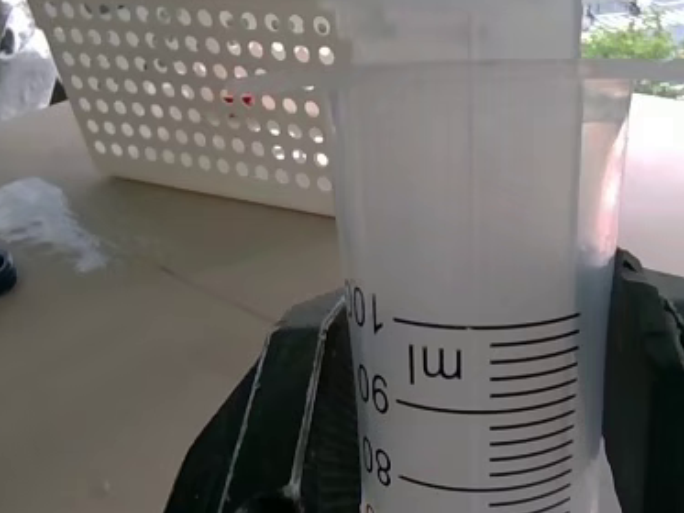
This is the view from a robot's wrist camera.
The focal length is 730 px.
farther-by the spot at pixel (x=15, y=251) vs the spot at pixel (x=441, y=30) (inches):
13.0
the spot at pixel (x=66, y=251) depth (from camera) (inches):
15.7
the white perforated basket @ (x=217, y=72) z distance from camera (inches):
15.3
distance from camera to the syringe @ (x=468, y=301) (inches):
3.0
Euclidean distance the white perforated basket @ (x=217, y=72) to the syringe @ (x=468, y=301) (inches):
13.3
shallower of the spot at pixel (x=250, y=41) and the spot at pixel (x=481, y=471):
spot at pixel (x=481, y=471)
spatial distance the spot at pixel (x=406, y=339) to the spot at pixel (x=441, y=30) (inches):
1.3
